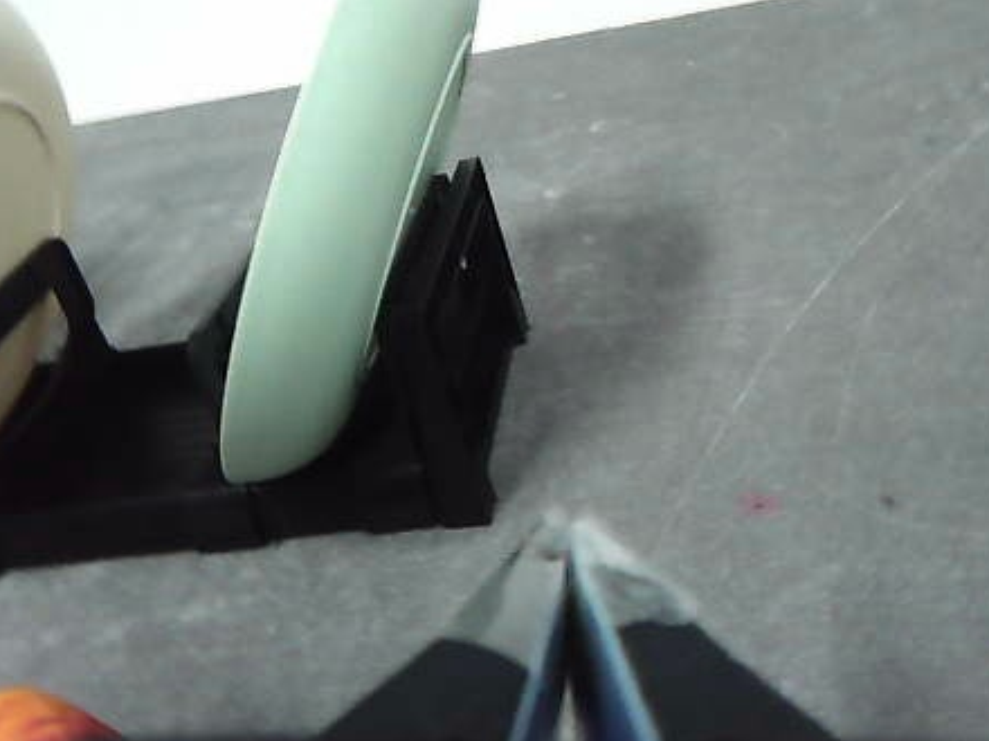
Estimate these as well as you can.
What lateral and vertical jog brings the TCP onto the line toward the sage-green plate at x=376, y=106 (inches)? Use signs: + is left and up. Answer: (1.8, 1.5)
Along the gripper's forward direction, how far do the fingertips have left to the sage-green plate at x=376, y=106 (inches)? Answer: 5.3
